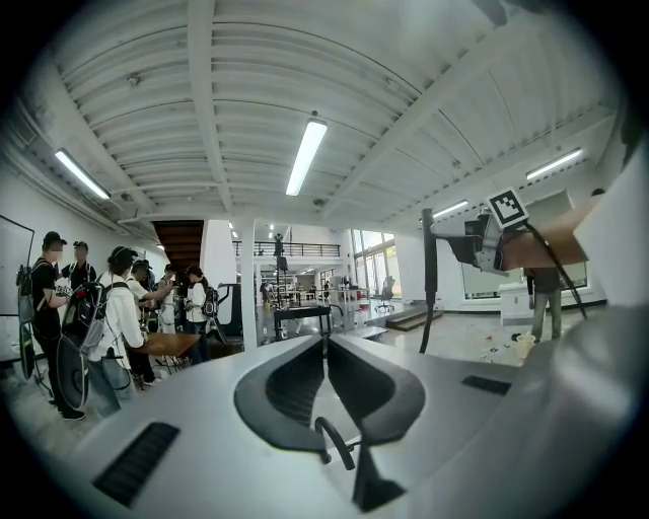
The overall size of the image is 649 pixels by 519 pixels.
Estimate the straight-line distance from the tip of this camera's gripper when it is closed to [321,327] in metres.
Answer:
3.21

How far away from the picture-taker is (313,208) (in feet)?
11.03

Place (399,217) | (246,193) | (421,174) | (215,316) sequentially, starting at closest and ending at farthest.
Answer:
(215,316)
(421,174)
(246,193)
(399,217)

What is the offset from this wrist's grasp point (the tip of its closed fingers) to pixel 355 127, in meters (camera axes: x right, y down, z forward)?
(0.349, -1.554, 1.321)

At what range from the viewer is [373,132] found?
148.8 cm

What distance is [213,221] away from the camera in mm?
2951

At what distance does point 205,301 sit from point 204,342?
0.65 metres

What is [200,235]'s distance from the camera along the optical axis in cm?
316.1

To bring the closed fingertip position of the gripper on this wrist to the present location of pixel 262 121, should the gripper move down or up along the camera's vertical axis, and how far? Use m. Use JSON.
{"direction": "up", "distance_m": 1.528}

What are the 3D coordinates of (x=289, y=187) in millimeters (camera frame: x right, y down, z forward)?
(-479, -983, 1988)

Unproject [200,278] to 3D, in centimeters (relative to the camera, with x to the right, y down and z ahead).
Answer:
(-182.7, 30.0, 190.4)

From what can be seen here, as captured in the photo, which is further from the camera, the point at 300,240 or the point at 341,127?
the point at 300,240

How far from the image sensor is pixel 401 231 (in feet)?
15.04

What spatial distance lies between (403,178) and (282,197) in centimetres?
225.9

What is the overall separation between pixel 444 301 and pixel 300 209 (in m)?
5.22

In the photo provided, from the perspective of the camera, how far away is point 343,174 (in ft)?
7.53

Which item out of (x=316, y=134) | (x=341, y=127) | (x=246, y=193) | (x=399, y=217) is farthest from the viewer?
(x=399, y=217)

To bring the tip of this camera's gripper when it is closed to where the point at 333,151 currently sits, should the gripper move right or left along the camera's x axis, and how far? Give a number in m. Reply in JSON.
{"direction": "right", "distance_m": 0.110}

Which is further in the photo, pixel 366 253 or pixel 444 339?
pixel 366 253

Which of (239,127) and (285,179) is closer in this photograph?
(239,127)

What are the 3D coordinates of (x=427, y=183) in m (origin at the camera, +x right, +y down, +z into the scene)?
(1.964, -1.414, 2.445)

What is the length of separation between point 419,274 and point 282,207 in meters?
5.04

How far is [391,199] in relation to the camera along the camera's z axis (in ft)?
9.98

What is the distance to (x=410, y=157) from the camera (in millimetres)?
1850

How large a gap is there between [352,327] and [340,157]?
3.20 metres

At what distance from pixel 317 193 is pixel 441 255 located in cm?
447.4

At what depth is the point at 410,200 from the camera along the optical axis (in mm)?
3062
